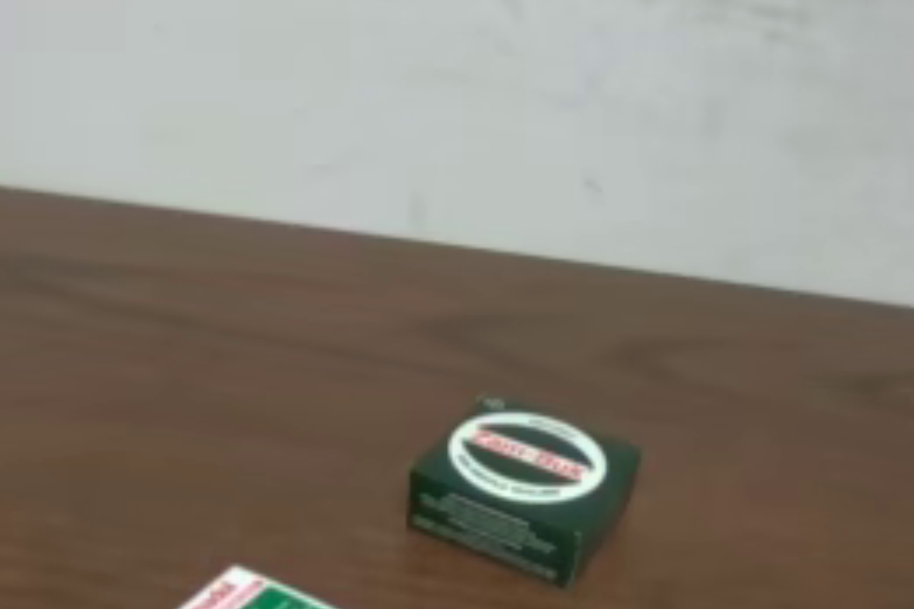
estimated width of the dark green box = 7.0 centimeters.
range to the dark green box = 38.9 centimeters.
